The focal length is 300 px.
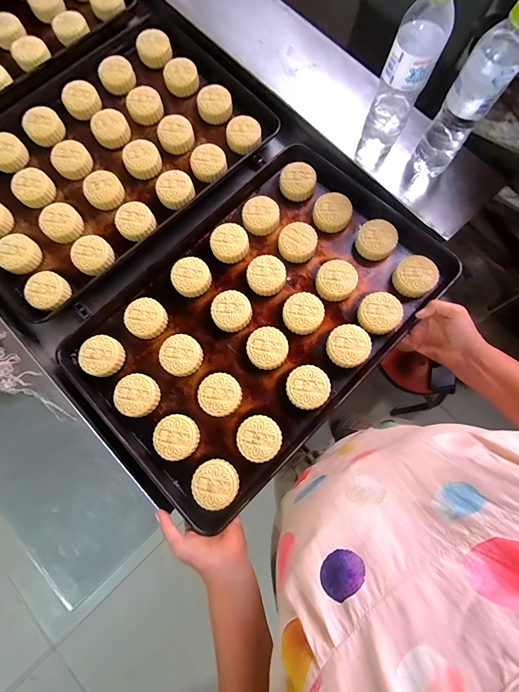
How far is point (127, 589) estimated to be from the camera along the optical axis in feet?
4.443

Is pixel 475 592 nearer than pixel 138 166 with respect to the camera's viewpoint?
Yes

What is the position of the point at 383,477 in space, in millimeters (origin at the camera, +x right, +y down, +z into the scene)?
(116, 123, 285)

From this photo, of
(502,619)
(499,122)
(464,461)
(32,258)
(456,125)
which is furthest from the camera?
(499,122)

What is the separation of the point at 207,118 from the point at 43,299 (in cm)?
47.2

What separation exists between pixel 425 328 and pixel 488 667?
423 millimetres

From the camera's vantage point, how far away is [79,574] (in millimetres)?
438

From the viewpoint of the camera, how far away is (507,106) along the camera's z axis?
608 mm

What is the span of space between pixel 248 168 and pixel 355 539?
0.652m

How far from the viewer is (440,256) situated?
515 mm

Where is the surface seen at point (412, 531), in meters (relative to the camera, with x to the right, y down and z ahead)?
(0.119, 0.145, 0.237)

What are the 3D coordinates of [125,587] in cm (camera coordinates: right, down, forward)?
(-59.6, 108.0, 135.7)

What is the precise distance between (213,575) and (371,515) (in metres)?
0.237

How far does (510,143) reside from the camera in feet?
2.034

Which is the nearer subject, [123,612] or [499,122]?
[499,122]

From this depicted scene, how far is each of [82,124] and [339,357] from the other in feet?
2.218

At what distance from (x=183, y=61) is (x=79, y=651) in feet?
6.372

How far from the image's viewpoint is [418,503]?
257mm

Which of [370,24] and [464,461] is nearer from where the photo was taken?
[464,461]

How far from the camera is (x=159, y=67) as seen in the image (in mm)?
643

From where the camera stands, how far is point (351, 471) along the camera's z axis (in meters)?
0.309

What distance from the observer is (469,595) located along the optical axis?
0.184 m

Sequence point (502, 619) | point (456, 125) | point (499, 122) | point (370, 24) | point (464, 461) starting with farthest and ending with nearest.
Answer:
point (370, 24)
point (499, 122)
point (456, 125)
point (464, 461)
point (502, 619)
